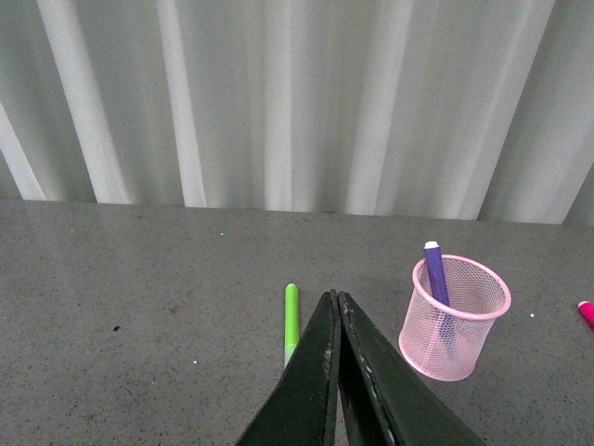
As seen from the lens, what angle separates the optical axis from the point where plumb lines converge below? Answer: 60 degrees
